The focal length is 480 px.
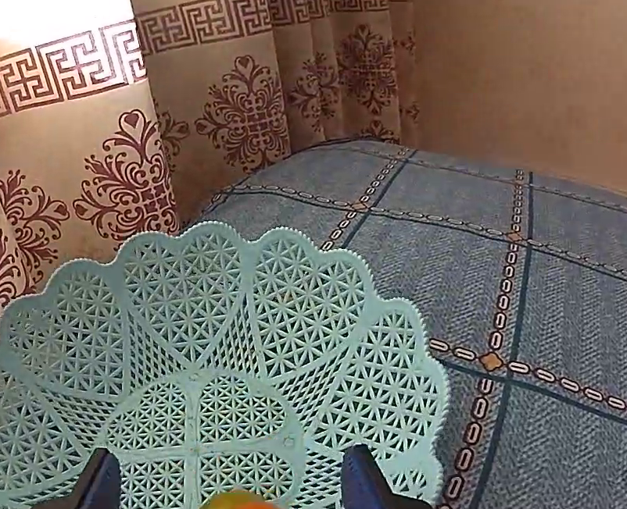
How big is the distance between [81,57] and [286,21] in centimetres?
29.5

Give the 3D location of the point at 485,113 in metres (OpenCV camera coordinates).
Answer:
(0.394, -0.325, 1.014)

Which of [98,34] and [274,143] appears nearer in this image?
[98,34]

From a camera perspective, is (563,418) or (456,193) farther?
(456,193)

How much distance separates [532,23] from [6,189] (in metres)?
0.988

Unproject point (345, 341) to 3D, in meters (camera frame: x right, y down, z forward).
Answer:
(0.016, 0.042, 0.232)

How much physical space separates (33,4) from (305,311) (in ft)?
0.950

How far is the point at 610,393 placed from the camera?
224 millimetres

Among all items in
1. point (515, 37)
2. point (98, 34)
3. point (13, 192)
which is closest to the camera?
point (98, 34)

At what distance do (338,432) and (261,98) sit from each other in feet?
1.275

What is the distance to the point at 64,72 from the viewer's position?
0.300 m

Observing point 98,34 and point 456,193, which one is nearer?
point 98,34

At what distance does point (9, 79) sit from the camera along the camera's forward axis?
0.301 meters

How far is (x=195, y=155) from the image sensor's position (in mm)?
537

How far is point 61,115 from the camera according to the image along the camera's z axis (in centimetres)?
32.0

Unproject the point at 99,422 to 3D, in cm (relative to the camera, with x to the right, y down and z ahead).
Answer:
(-10.9, 8.5, 22.0)

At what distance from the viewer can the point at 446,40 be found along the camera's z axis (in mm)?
964

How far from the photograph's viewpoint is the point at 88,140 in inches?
13.01

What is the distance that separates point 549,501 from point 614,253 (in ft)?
0.760

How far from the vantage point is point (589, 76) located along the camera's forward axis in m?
0.856

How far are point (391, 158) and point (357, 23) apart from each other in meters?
0.312

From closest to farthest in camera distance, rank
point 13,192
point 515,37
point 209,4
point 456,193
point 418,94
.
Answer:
point 13,192
point 456,193
point 209,4
point 515,37
point 418,94

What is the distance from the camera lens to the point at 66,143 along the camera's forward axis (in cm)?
33.3
